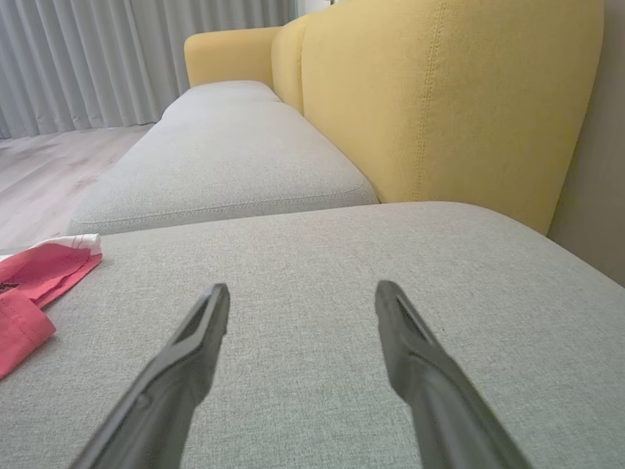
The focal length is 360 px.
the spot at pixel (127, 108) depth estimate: 3.345 m
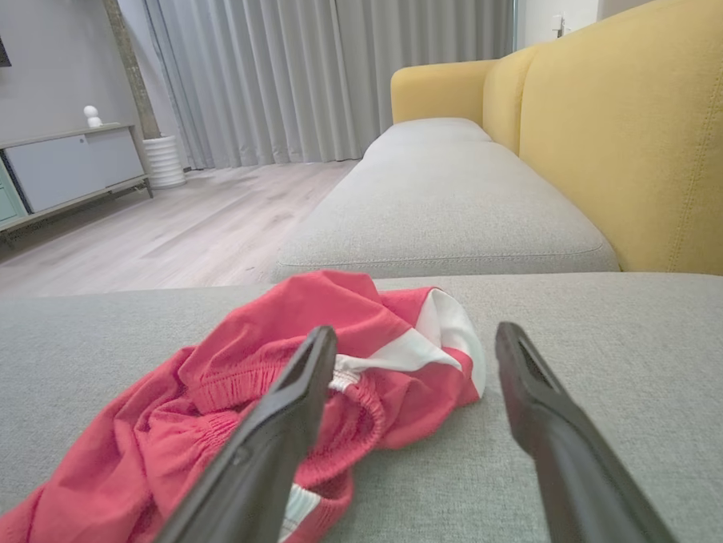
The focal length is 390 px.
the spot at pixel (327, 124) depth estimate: 3.651 m
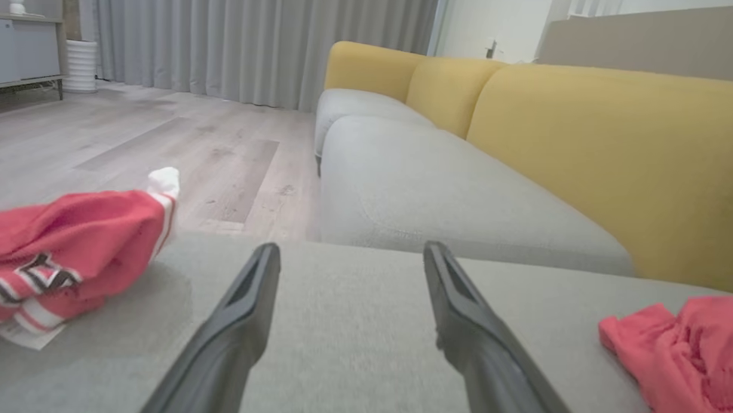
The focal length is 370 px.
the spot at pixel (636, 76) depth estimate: 0.921 m
